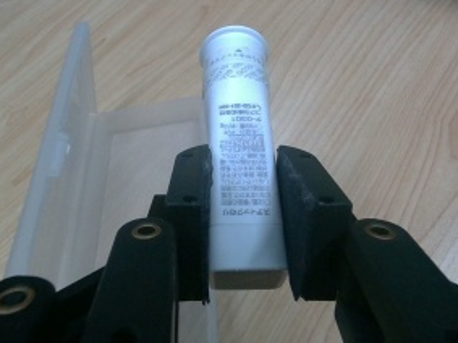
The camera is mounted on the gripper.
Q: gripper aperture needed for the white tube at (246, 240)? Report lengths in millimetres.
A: The true width of the white tube at (246, 240) is 17 millimetres.
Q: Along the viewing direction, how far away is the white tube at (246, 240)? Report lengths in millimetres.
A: The white tube at (246, 240) lies at roughly 90 millimetres from the camera.
